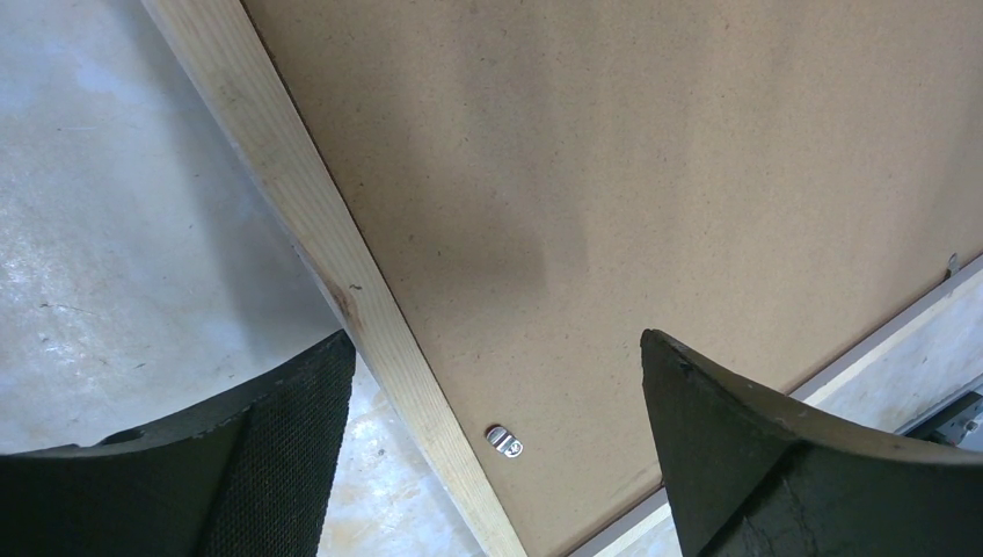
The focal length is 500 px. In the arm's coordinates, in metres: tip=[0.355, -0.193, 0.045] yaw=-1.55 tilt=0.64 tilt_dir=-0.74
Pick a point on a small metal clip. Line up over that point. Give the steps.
Small metal clip: pixel (500, 438)
Spot straight below the gripper: (469, 312)
Error right in the image ≈ 0.014 m
Error up in the image ≈ -0.062 m
Image right, in the arm's axes = (cos(yaw), sin(yaw)) = (cos(-1.55), sin(-1.55)) = (0.021, -1.000)
Image up, in the arm's axes = (-sin(yaw), cos(yaw)) = (1.000, 0.021)
Move = error right × image right + error up × image up = 0.014 × (0.021, -1.000) + (-0.062) × (1.000, 0.021) = (-0.062, -0.015) m
Target = tip + move = (0.355, -0.193) + (-0.062, -0.015) = (0.293, -0.208) m
Length of the move = √((-0.062)² + (-0.015)²) = 0.064 m
Lined up before the move (within 0.02 m)? 0.064 ≥ 0.02, so no
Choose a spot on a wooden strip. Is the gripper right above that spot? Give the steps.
Wooden strip: pixel (206, 28)
Spot straight below the gripper: (469, 312)
Error right in the image ≈ -0.060 m
Error up in the image ≈ 0.084 m
Image right, in the arm's axes = (cos(yaw), sin(yaw)) = (cos(-1.55), sin(-1.55)) = (0.021, -1.000)
Image up, in the arm's axes = (-sin(yaw), cos(yaw)) = (1.000, 0.021)
Move = error right × image right + error up × image up = -0.060 × (0.021, -1.000) + 0.084 × (1.000, 0.021) = (0.083, 0.062) m
Target = tip + move = (0.355, -0.193) + (0.083, 0.062) = (0.438, -0.131) m
Length of the move = √(0.083² + 0.062²) = 0.104 m
Lined up (within 0.02 m)? 0.104 ≥ 0.02, so no
